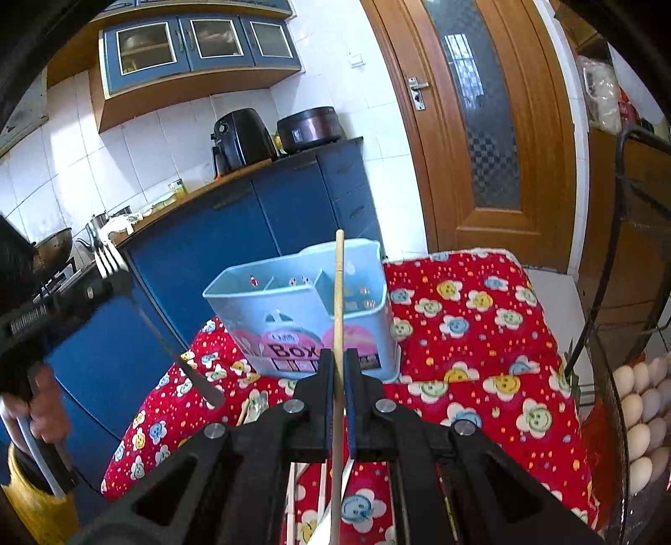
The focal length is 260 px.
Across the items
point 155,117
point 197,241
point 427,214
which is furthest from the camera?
point 427,214

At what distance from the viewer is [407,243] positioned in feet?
4.97

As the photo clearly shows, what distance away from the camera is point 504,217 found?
3.536ft

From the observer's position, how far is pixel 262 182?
2.662ft

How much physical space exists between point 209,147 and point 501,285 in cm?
137.0

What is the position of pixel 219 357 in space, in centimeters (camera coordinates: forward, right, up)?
(38.6, -19.4, -11.0)

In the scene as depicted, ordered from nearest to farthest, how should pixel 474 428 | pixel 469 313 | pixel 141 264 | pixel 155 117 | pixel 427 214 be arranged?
pixel 474 428 < pixel 469 313 < pixel 141 264 < pixel 155 117 < pixel 427 214

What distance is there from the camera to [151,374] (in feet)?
1.84

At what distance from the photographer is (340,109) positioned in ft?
3.85

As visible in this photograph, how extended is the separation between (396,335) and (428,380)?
0.09 m

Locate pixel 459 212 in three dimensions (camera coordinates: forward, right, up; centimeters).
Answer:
(121.2, 65.6, 41.8)

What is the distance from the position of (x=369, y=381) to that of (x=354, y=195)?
130.2cm

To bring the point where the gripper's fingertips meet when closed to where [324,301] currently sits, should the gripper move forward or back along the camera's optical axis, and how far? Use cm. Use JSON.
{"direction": "forward", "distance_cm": 8.7}

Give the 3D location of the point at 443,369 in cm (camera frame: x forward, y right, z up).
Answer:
(25.3, 11.6, -8.5)

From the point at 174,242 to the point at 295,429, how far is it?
696 mm

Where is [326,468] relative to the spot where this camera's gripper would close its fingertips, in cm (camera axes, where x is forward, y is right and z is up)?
(6.5, -1.1, -12.5)

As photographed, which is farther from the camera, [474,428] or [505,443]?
[505,443]

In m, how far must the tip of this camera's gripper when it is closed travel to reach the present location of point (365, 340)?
0.11

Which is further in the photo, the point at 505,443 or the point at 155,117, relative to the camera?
the point at 155,117

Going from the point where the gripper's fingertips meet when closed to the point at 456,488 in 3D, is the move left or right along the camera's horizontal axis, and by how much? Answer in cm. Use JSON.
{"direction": "right", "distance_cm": 3.2}

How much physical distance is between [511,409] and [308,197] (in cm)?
100.7

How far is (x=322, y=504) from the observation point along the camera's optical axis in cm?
16.3

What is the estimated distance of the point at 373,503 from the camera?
155 mm

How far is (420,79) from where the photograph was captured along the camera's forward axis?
2.833 ft

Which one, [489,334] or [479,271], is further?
[479,271]

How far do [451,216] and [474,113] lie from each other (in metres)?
0.58

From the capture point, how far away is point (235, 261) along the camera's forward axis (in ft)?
2.54
